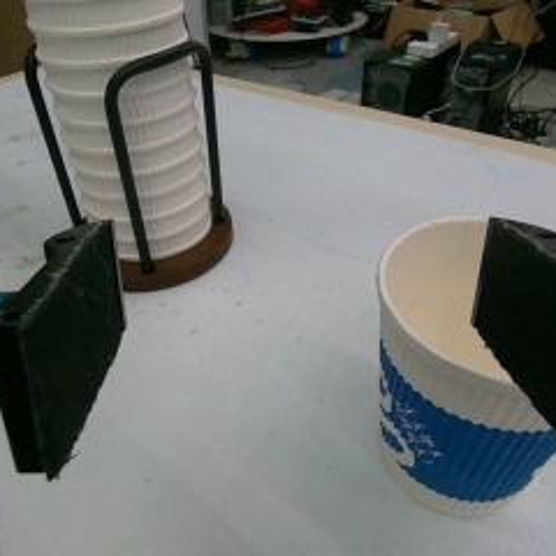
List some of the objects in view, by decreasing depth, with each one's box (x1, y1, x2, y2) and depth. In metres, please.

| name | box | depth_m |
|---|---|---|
| white power adapter | [429, 21, 452, 44] | 1.609 |
| black electronic box | [440, 42, 521, 134] | 1.602 |
| black electronic box | [361, 46, 459, 118] | 1.552 |
| black wire cup holder | [23, 42, 232, 292] | 0.294 |
| white ribbed cup | [25, 0, 211, 259] | 0.227 |

